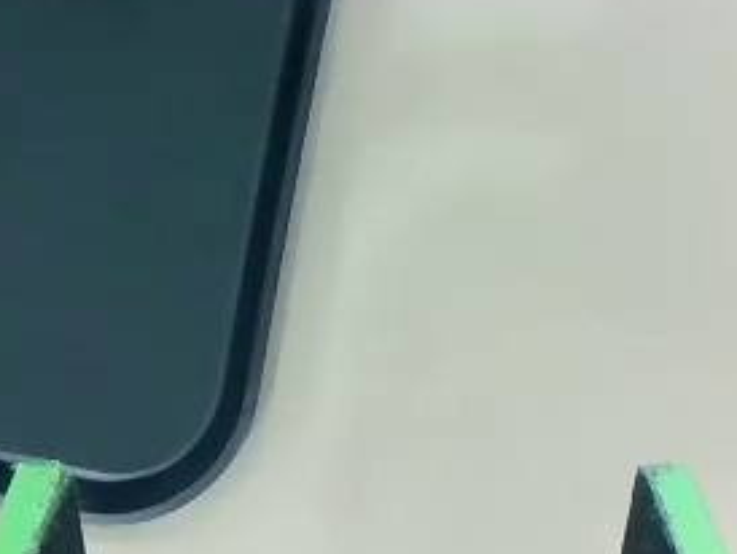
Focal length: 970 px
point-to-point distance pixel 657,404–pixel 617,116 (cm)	11.8
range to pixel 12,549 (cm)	11.0
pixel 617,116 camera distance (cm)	37.9
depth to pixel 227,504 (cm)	37.4
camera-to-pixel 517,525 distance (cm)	38.2
